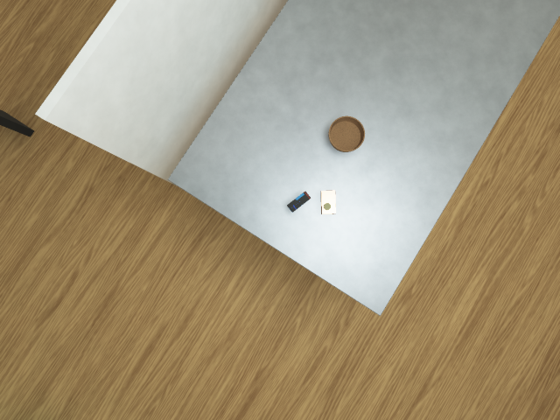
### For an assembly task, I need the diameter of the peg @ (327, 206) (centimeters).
2.2

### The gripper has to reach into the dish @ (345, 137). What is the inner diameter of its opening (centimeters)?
10.3

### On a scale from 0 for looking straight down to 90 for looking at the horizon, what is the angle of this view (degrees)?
5

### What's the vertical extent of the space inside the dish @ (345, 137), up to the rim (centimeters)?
2.4

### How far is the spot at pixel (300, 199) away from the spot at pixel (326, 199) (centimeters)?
8.1

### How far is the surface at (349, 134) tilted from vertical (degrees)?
90

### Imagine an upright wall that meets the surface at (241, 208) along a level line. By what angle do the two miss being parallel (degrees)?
90

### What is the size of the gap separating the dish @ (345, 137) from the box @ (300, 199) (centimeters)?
15.9

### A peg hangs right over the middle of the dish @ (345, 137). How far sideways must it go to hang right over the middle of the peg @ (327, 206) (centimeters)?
22.8

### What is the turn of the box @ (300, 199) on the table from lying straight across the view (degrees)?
38

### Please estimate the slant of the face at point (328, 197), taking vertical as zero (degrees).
90

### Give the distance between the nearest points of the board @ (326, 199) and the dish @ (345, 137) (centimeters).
12.0

